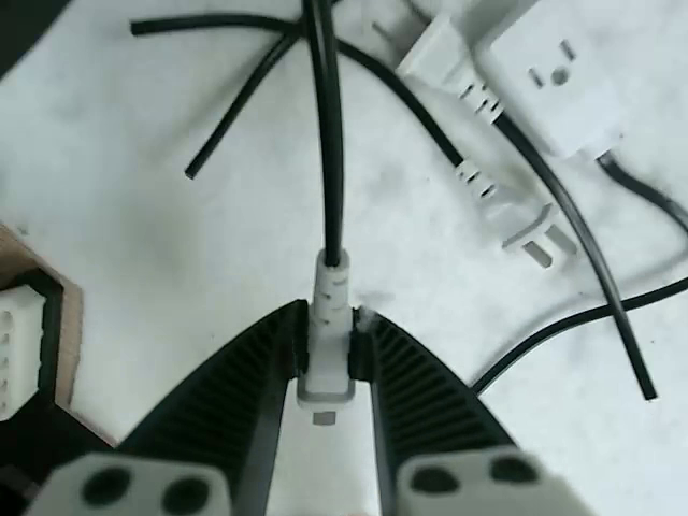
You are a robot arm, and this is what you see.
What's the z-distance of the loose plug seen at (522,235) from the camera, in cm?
about 17.9 cm
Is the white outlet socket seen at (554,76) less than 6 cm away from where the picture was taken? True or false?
false
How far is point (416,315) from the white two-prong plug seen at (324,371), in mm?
about 85 mm
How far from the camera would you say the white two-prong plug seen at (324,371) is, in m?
about 0.128 m
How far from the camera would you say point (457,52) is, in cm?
about 15.9 cm
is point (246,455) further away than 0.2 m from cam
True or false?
false
